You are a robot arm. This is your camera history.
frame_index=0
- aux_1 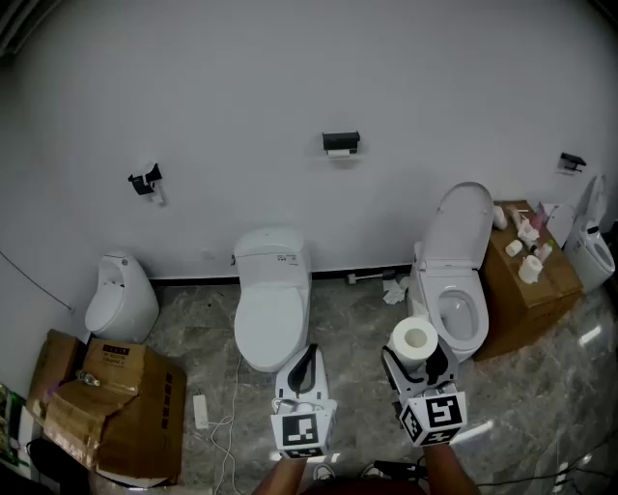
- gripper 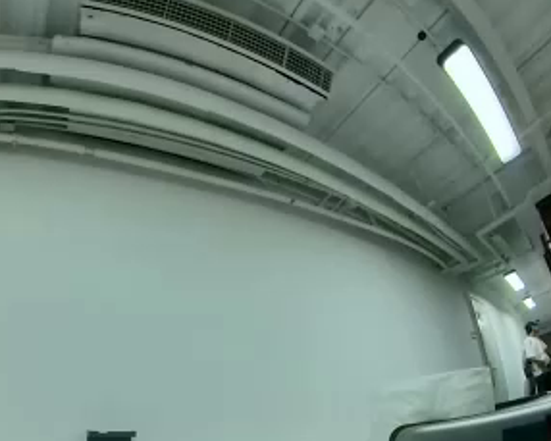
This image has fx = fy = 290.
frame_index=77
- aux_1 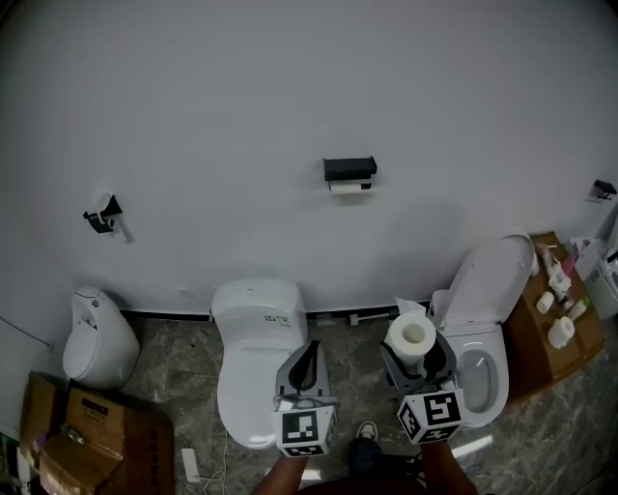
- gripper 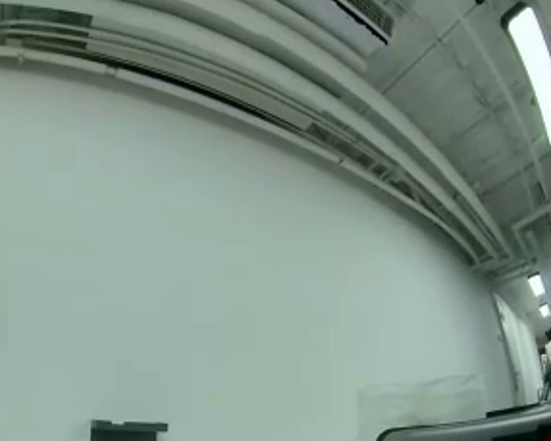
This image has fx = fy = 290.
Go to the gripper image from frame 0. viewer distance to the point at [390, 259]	298 cm
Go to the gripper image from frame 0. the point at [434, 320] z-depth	301 cm
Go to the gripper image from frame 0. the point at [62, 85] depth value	125 cm
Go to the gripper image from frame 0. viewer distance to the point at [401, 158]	287 cm
